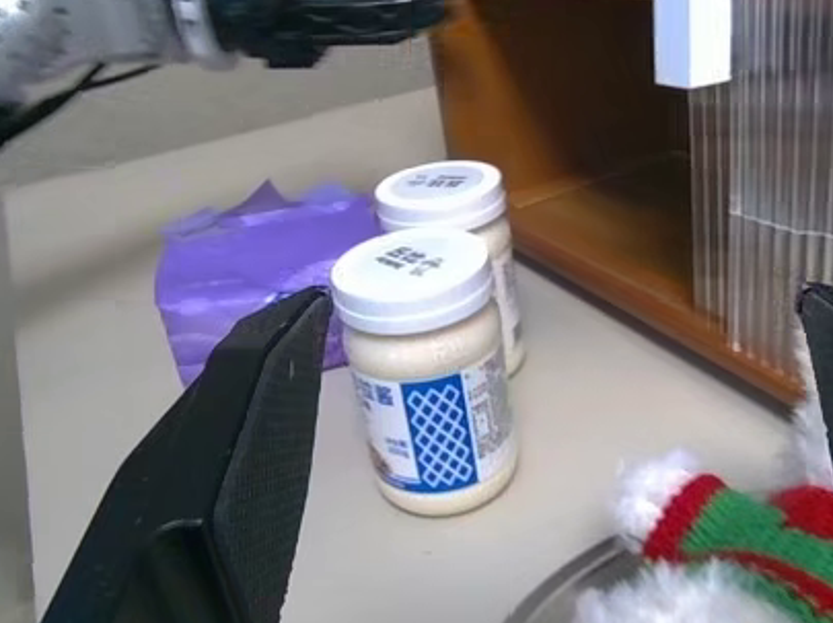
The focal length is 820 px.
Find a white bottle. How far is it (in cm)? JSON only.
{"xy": [412, 288], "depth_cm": 27.1}
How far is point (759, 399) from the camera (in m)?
0.34
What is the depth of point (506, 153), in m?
0.49
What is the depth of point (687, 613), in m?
0.18
